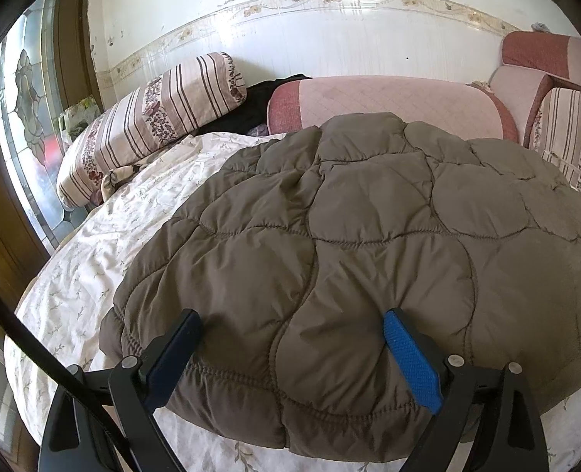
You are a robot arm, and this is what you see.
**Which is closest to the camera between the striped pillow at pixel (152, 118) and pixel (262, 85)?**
The striped pillow at pixel (152, 118).

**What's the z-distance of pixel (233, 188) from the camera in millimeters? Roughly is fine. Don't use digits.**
Two hundred eight millimetres.

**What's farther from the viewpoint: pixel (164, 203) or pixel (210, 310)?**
Pixel (164, 203).

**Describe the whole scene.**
A puffy grey-brown quilted item lies across a white patterned sheet, with black gripper parts in front of it. Striped pillows and pink cushions are arranged behind it against a pale wall or headboard. A window or glass panel with a dark frame is on the left.

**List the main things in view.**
Quilted grey-brown item, striped pillows, pink cushions, patterned white sheet, black gripper fingers

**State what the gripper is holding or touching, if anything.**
The black gripper fingers are against the puffy grey-brown quilted item, but it isn't clear that they are gripping it.

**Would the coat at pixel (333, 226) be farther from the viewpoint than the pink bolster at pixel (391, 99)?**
No.

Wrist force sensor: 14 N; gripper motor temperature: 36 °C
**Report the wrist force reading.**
14 N

